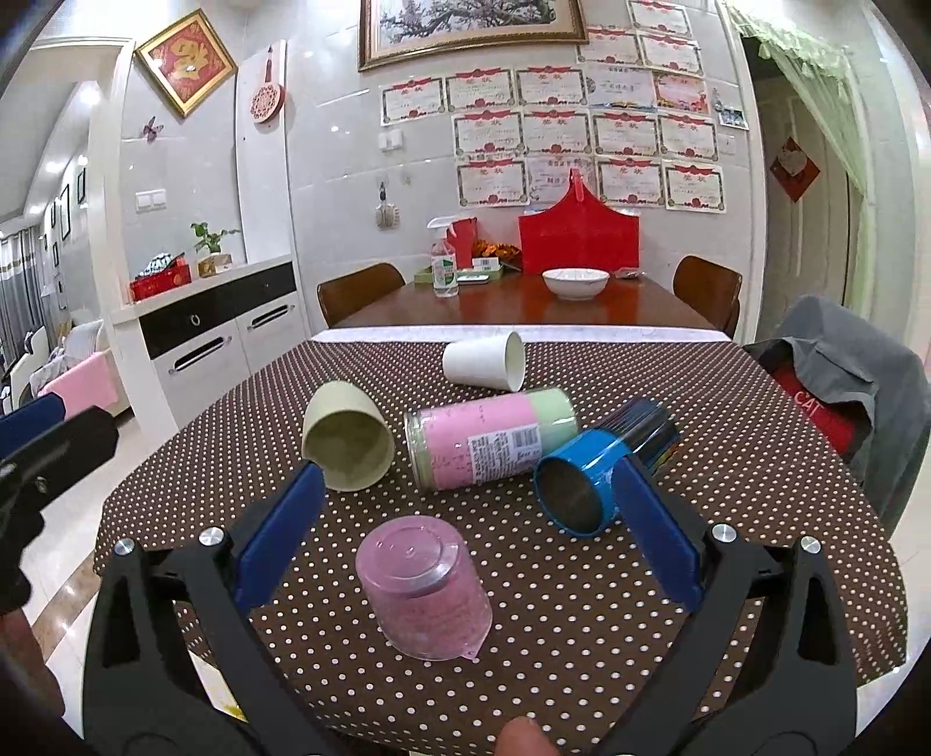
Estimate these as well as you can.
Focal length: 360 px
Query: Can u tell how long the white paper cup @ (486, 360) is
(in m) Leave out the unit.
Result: 0.11
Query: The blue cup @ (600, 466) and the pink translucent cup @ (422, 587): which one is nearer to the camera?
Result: pink translucent cup
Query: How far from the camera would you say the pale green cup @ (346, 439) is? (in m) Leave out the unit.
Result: 0.32
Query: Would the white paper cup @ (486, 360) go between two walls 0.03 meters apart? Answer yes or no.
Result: No.
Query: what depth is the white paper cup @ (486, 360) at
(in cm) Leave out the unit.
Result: 42
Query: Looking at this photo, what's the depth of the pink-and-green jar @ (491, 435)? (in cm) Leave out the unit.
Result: 26
